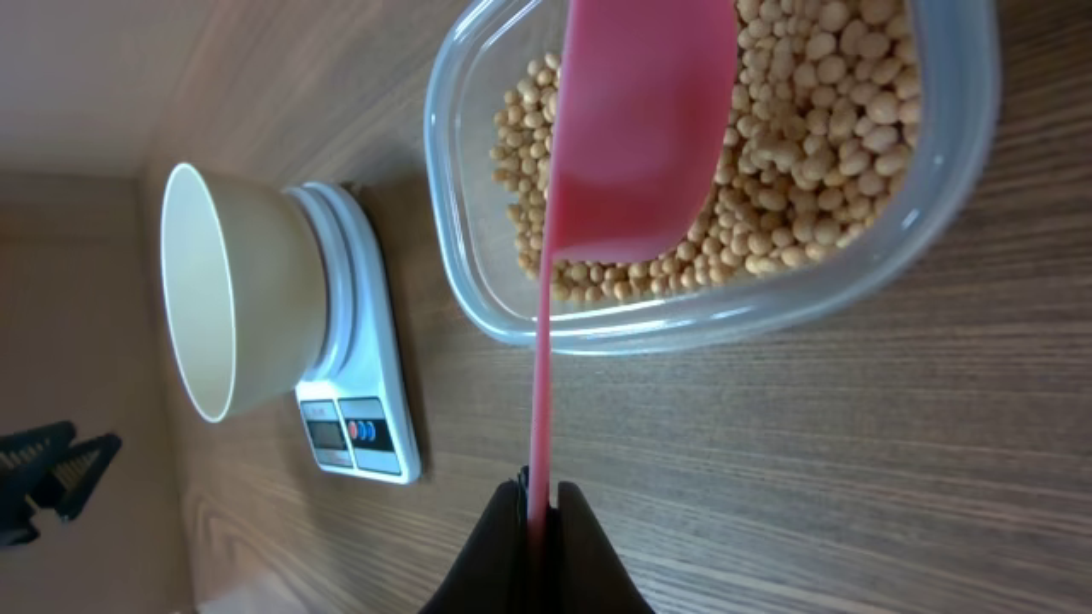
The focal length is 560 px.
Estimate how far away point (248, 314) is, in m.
0.304
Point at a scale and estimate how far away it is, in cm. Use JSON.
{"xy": [350, 393], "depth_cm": 39.0}
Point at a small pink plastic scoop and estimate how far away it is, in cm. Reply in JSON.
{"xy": [650, 48], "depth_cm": 10.7}
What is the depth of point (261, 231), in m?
0.319
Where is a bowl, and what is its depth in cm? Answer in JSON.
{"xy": [505, 31], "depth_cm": 18.3}
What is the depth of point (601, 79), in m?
0.107
